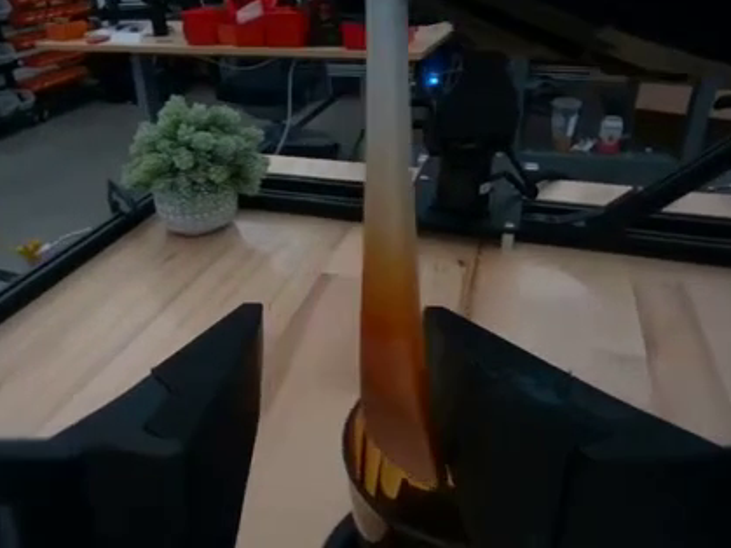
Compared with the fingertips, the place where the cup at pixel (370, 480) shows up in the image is lower.
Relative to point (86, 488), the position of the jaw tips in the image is higher.
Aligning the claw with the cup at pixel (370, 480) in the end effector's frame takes 2 centimetres right and 11 centimetres down.
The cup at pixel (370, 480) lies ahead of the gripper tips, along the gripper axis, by 8 centimetres.
